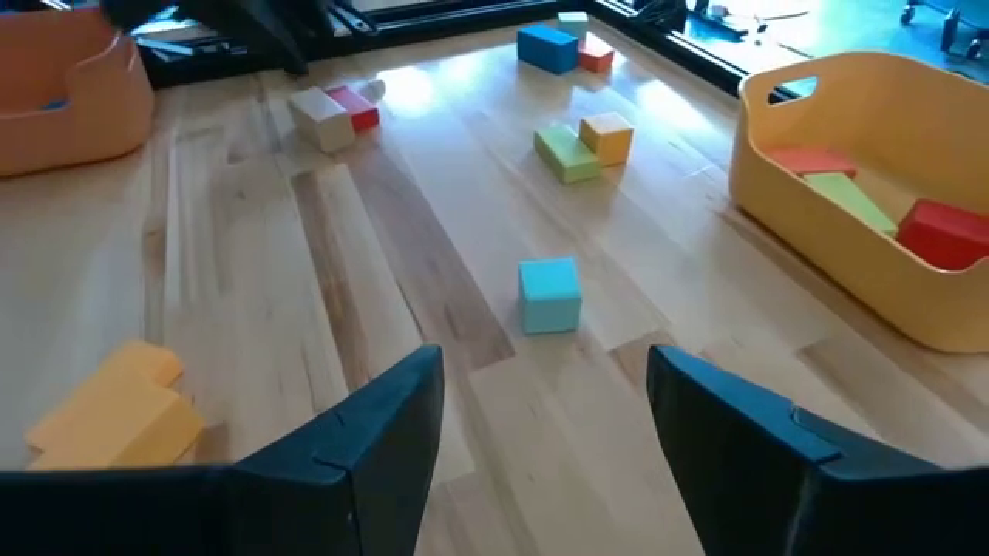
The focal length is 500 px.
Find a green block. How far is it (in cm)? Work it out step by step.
Location: (572, 161)
Opposite edges: (550, 168), (581, 142)
Size in pixels = sqrt((581 - 550)^2 + (168 - 142)^2) = 40 px
True size ≈ 3.2 cm
Distance = focal length * true size / size in pixels = 500 * 3.2 / 40 = 40.0 cm
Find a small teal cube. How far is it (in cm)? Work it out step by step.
Location: (550, 298)
Opposite edges: (548, 259), (553, 332)
Size in pixels = sqrt((553 - 548)^2 + (332 - 259)^2) = 73 px
True size ≈ 3.9 cm
Distance = focal length * true size / size in pixels = 500 * 3.9 / 73 = 26.7 cm
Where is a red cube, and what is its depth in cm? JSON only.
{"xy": [943, 230], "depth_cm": 28.8}
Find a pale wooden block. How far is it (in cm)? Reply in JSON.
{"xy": [320, 118], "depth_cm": 39.5}
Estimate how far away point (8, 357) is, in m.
0.267
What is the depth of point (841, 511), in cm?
5.3
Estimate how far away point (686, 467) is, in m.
0.088
